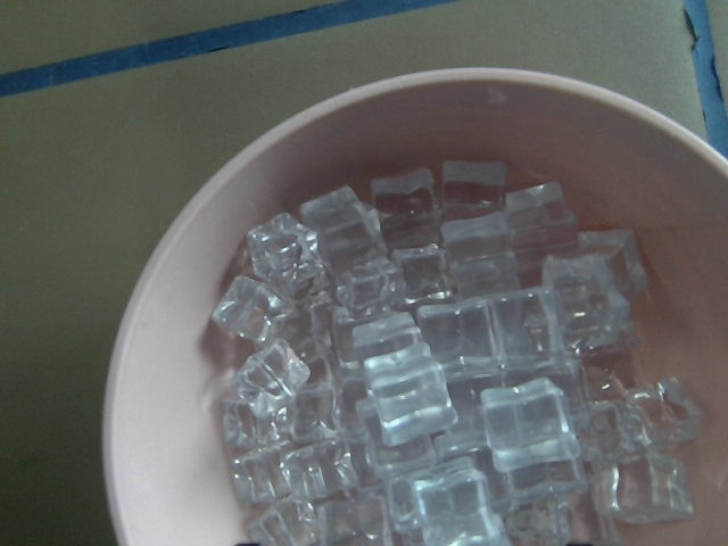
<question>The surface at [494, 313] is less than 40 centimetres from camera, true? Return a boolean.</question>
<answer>true</answer>
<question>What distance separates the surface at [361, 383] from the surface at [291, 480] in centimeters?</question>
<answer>4.4</answer>
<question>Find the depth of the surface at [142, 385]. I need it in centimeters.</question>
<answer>15.3</answer>
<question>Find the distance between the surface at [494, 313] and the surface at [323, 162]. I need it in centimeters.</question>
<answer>7.7</answer>
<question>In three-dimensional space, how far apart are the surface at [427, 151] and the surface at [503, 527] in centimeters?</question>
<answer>13.5</answer>
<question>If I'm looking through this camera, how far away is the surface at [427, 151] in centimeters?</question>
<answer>18.2</answer>
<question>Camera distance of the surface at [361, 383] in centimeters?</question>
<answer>18.8</answer>
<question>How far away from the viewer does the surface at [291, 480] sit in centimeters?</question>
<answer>19.1</answer>
